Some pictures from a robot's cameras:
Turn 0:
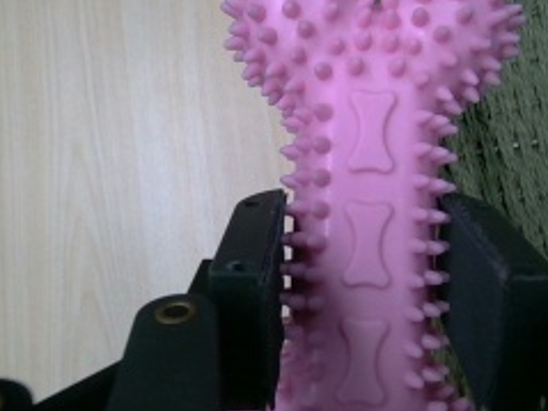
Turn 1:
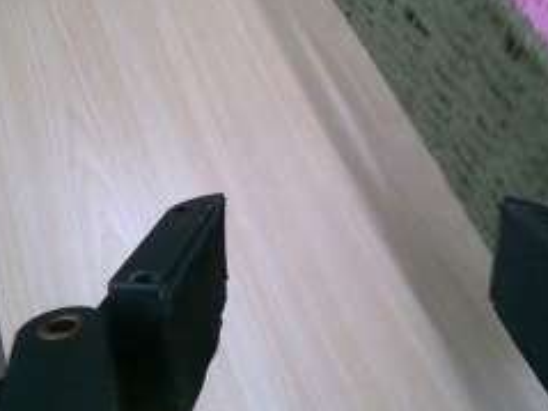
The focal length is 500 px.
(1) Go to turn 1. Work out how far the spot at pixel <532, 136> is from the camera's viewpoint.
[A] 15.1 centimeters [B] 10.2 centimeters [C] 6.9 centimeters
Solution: A
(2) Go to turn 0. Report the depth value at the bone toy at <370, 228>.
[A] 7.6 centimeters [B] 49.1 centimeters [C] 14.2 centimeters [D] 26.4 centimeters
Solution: A
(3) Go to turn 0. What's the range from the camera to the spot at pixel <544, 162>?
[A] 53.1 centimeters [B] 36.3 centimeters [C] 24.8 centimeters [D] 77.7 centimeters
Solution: C
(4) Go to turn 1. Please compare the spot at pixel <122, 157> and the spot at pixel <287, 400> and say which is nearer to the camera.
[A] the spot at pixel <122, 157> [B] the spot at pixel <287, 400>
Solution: B
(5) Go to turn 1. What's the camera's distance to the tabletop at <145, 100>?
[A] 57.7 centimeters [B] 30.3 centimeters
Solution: B
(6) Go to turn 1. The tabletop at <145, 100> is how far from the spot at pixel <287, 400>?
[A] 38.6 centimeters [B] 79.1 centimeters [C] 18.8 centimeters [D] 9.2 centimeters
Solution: C
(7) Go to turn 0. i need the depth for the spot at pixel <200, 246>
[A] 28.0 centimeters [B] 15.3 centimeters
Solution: A
